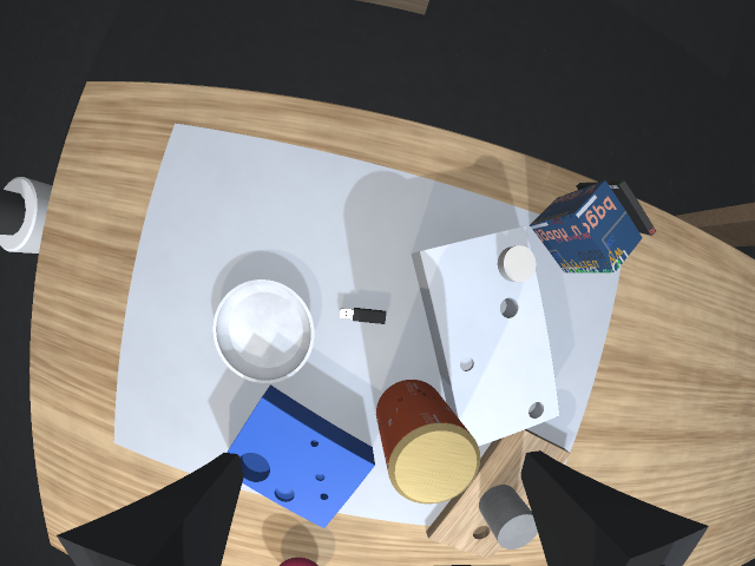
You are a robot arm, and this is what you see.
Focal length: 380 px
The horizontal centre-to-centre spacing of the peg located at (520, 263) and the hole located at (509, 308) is 3.9 cm.
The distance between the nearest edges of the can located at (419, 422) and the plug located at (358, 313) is 5.8 cm.
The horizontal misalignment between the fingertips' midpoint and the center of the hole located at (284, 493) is 16.3 cm.
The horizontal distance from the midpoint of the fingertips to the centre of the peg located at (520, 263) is 15.0 cm.
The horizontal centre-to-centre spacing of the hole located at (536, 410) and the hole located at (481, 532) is 16.3 cm.
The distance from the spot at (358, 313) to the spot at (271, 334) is 8.3 cm.
